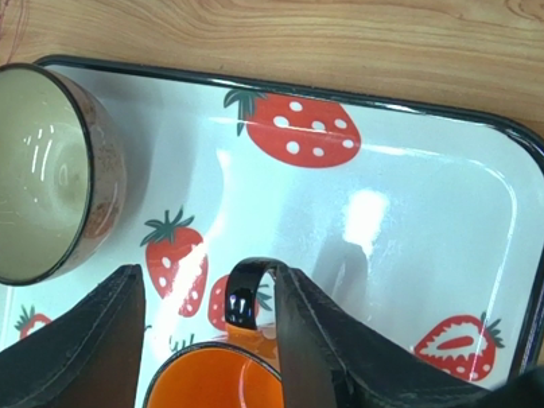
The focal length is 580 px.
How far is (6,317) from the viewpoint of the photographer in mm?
418

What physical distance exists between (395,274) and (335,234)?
3.6cm

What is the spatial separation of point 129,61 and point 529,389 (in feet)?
1.20

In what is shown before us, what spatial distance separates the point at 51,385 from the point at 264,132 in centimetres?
26.3

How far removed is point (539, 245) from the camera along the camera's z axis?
256 mm

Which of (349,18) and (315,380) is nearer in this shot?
(315,380)

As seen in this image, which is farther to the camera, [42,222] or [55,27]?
[55,27]

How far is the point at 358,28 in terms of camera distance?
0.30 metres

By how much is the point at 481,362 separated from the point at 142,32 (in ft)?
0.89

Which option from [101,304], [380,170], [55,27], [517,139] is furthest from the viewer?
[55,27]

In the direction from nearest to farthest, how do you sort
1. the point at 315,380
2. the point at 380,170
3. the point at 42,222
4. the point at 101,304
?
the point at 315,380 → the point at 101,304 → the point at 380,170 → the point at 42,222

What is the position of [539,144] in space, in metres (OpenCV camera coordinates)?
(0.110, -0.025, 0.254)

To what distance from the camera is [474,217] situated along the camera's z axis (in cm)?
27.4

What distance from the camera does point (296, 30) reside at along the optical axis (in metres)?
0.32

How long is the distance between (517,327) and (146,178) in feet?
0.73

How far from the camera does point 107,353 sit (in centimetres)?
9.4

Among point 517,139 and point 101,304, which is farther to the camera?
point 517,139

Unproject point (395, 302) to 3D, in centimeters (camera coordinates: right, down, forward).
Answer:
(5.9, 4.8, 29.2)

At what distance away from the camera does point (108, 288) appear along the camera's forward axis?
12.0 cm

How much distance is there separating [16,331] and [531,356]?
339 mm

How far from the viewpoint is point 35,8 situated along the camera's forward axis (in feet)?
1.34

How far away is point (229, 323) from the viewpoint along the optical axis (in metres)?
0.25

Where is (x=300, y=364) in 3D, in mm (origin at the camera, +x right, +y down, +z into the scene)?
(5, 28, 101)
